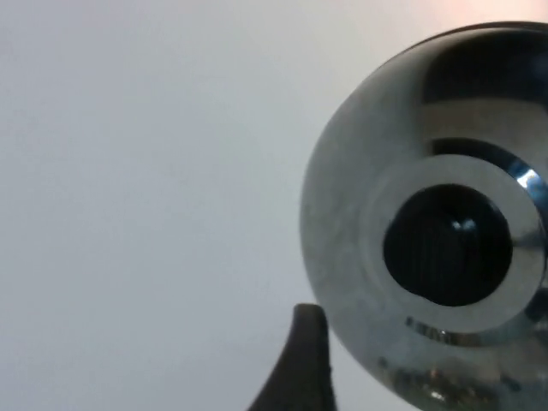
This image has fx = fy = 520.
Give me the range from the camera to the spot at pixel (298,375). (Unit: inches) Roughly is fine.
Approximately 3 in

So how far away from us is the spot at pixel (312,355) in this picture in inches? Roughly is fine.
Approximately 3 in

